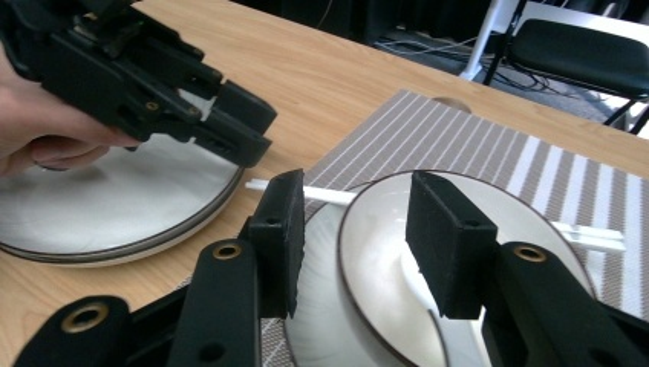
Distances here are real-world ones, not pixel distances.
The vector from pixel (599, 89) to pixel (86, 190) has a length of 114 cm.
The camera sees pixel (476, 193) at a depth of 19 cm.
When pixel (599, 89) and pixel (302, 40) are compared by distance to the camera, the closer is pixel (302, 40).
